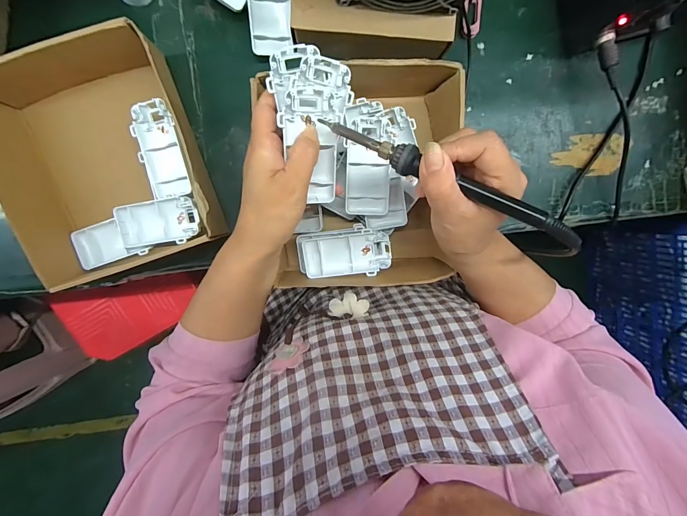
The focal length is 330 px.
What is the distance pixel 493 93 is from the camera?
1.272 ft

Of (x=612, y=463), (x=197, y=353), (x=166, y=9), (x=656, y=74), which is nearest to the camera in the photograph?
(x=612, y=463)

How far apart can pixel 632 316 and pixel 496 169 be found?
1175 mm

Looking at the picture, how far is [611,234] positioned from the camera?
1.079 meters

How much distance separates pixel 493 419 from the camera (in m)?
0.228

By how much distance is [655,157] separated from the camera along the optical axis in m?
0.407

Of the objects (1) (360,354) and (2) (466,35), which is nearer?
(1) (360,354)

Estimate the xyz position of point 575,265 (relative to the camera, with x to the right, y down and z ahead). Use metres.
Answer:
(0.778, 0.027, 1.102)

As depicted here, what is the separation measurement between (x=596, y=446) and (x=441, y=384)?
3.88 inches

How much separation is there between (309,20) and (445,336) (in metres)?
0.327

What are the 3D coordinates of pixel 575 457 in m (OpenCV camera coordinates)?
(0.149, 0.128, 0.211)

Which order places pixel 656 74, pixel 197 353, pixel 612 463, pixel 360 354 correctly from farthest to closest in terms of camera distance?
pixel 656 74, pixel 197 353, pixel 360 354, pixel 612 463

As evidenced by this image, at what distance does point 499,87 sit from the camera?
38.7 cm

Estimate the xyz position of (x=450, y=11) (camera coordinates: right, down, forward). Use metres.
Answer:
(0.104, -0.239, 0.319)

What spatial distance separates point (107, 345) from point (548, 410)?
2.540 feet

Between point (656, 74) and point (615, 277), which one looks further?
point (615, 277)

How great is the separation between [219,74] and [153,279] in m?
0.465

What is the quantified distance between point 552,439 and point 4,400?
4.235 ft

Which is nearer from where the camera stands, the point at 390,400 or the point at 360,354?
the point at 390,400

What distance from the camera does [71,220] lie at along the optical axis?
380mm

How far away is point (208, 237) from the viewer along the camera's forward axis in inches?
12.81

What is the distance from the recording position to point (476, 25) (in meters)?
0.370

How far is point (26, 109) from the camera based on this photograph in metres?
0.355
